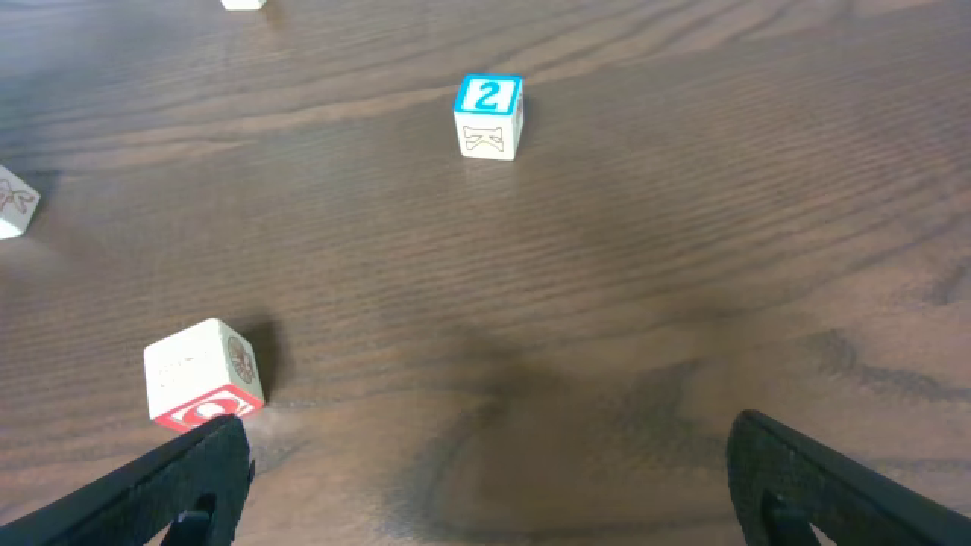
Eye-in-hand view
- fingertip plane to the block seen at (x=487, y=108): 175 mm
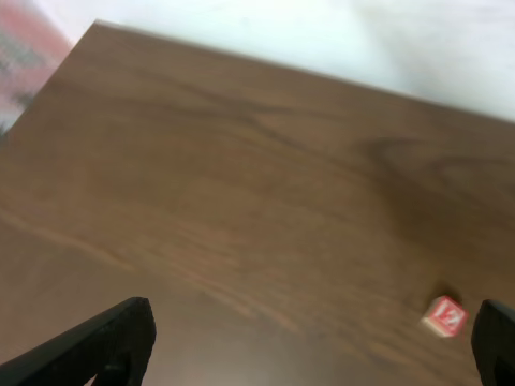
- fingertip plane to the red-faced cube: 197 mm
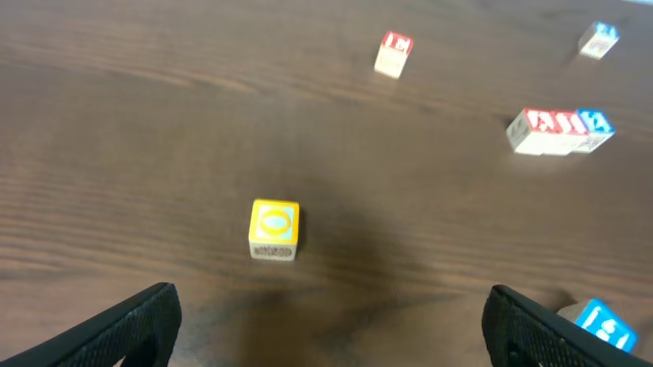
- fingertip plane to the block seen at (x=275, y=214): 113 mm
